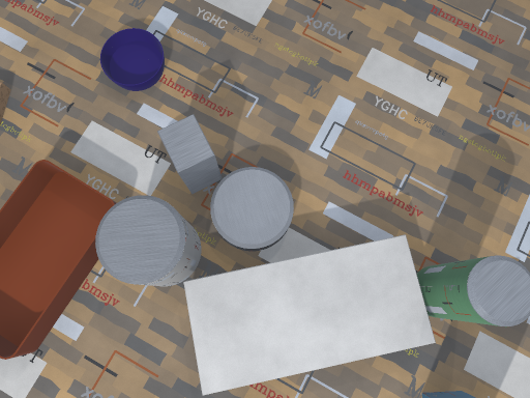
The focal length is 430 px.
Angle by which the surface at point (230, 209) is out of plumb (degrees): 90°
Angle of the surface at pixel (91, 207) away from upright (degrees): 90°
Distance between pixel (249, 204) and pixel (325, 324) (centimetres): 13.7 cm
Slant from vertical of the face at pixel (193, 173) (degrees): 0°
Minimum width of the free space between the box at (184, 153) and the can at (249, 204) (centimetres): 0.7 cm
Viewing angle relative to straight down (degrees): 12°
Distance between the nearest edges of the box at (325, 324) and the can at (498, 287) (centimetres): 0.5 cm
